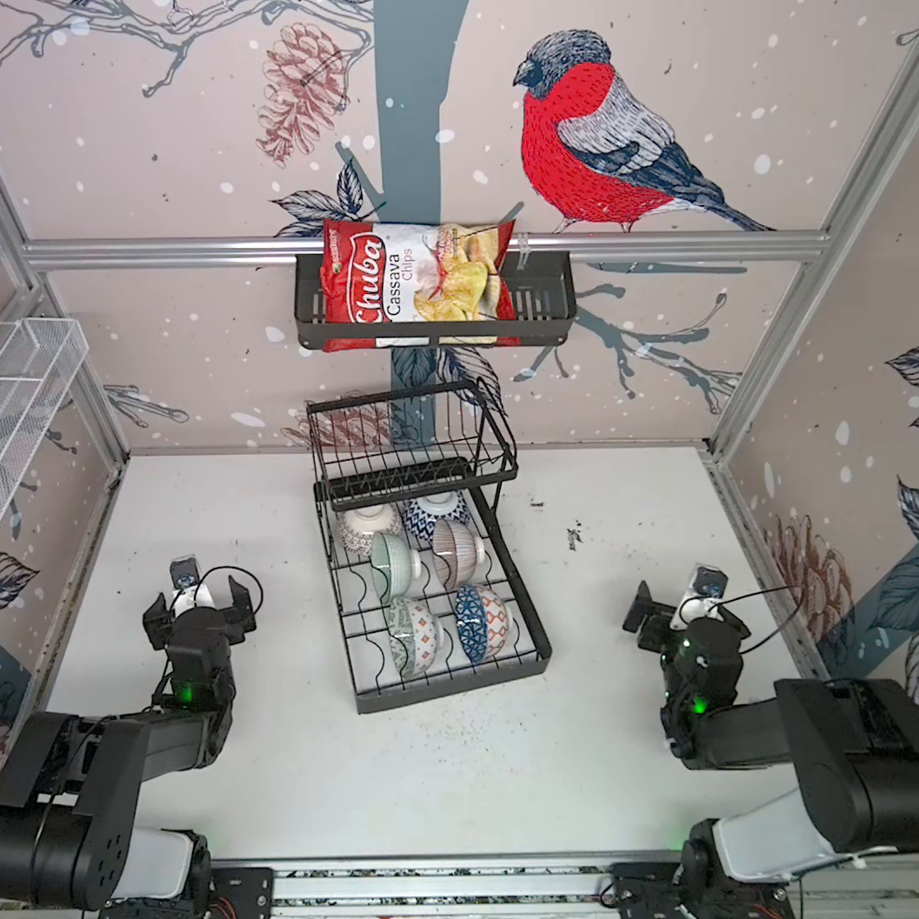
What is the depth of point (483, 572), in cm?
101.1
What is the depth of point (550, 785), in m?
0.84
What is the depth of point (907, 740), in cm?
47.6
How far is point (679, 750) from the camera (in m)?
0.70
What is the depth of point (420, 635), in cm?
85.3
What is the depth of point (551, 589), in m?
1.05
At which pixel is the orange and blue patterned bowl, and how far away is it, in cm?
(423, 513), 104.8 cm
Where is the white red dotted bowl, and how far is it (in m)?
(365, 524), 1.033 m
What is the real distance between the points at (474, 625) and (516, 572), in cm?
10.5
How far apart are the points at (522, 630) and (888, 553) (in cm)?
48.6
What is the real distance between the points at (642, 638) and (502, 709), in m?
0.22
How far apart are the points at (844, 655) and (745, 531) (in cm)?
27.1
